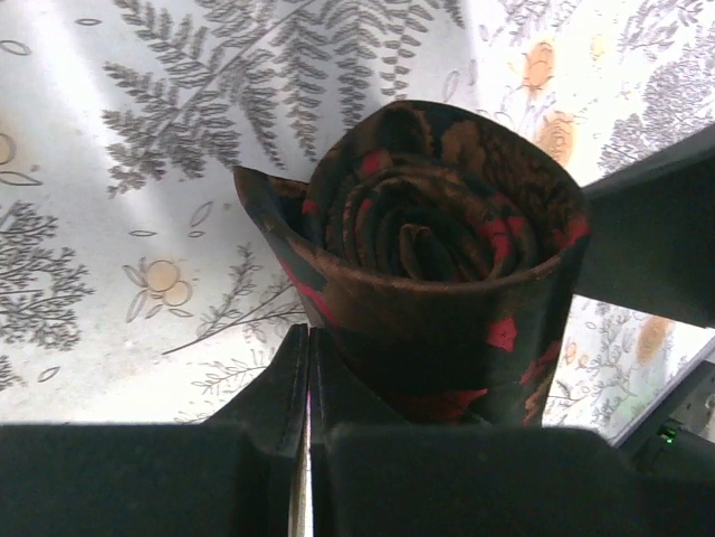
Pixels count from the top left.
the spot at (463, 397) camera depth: 11cm
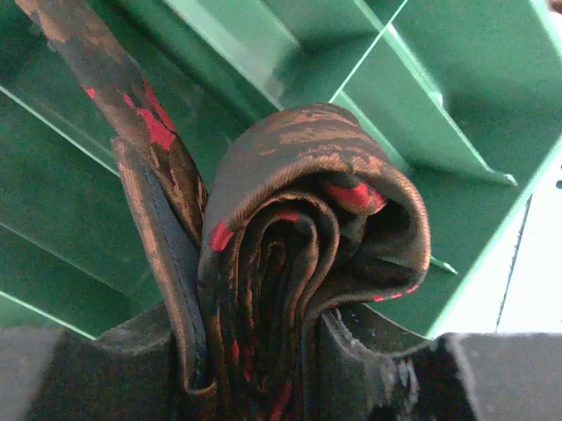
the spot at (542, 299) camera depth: 32cm
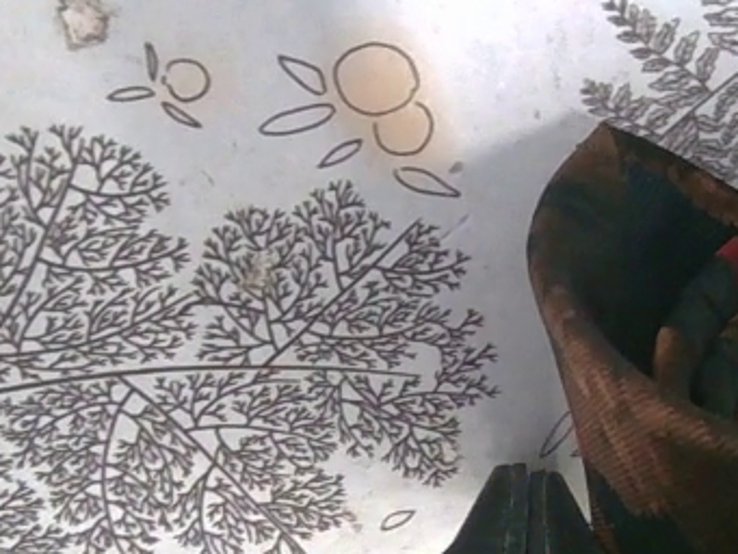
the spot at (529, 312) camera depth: 14cm
